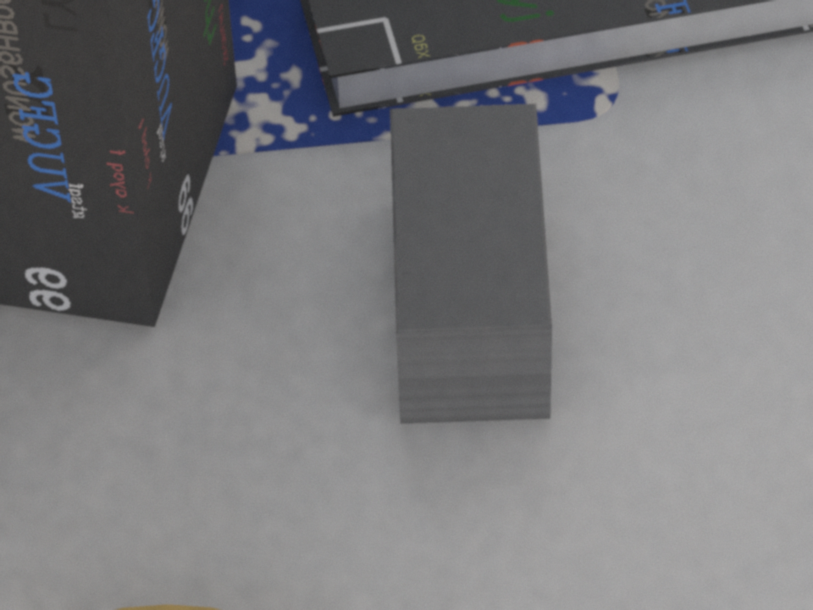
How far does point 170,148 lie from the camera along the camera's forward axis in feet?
2.102

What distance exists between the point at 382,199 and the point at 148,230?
0.217 ft

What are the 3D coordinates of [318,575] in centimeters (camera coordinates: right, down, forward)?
(-1.8, 5.6, 60.8)

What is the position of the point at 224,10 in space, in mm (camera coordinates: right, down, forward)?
(-41, -67, 673)

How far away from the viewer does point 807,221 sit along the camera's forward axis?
0.667m

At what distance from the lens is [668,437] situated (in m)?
0.629

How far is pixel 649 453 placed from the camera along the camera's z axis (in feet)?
2.054

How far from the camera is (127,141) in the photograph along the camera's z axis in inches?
23.79

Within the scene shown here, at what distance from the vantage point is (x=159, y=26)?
2.021ft

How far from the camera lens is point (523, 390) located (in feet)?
2.048

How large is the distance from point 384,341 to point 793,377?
8.9 cm

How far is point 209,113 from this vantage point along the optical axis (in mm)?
672

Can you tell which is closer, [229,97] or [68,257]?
[68,257]

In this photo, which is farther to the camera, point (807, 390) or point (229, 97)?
point (229, 97)

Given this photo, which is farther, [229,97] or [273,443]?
[229,97]

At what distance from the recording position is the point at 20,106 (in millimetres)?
603

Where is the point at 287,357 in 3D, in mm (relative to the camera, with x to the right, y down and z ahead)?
(-26, 11, 645)

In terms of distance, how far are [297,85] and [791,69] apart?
11.6 cm

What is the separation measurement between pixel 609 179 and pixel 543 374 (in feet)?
0.240

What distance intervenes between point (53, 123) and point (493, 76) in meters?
0.130

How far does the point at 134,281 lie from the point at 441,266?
6.9 centimetres
